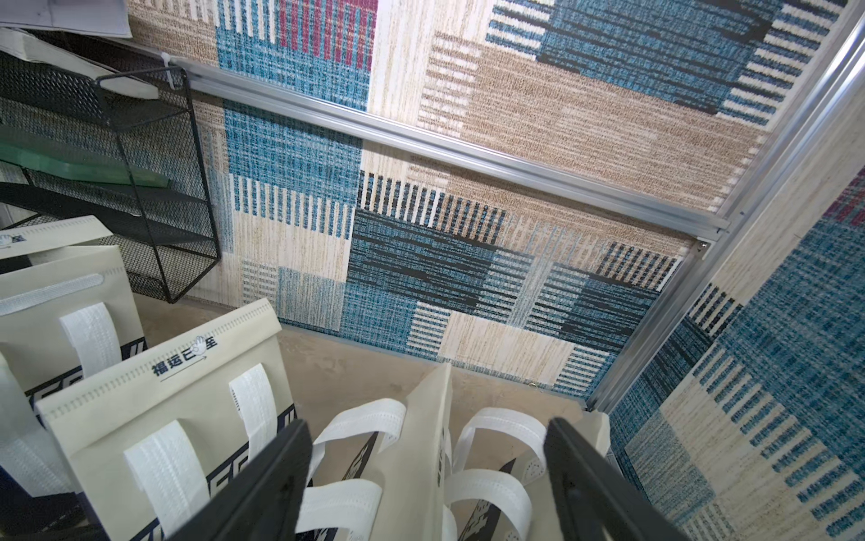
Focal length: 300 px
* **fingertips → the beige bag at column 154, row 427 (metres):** 0.23
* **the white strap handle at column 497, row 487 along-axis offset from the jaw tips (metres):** 0.06
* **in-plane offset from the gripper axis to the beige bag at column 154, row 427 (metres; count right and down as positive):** -0.19, +0.10
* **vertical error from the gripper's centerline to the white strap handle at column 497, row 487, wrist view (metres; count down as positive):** +0.13
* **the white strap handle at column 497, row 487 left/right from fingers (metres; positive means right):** +0.05
